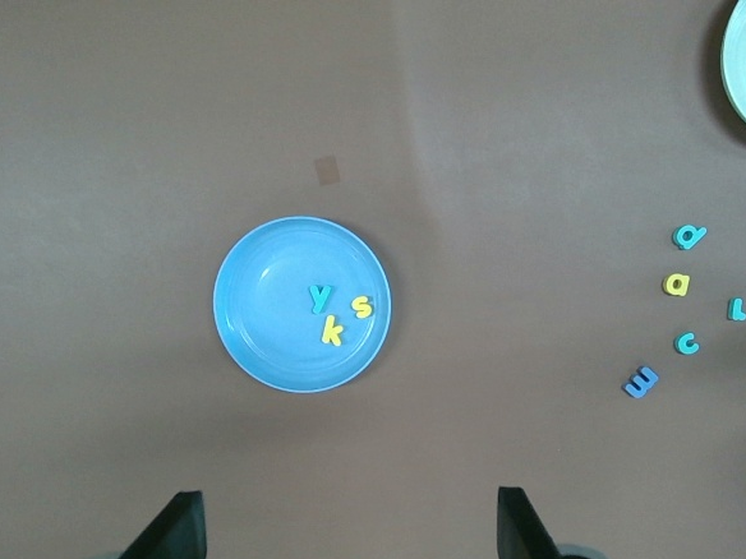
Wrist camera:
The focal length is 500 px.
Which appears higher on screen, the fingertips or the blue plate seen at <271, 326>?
The blue plate seen at <271, 326> is higher in the picture.
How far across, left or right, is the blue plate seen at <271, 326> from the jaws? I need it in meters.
Taken left-right from the claw, the blue plate seen at <271, 326> is located 0.121 meters left.
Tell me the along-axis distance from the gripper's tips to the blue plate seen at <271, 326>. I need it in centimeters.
Along where the gripper points, the separation between its tips and the blue plate seen at <271, 326> is 40.9 centimeters.
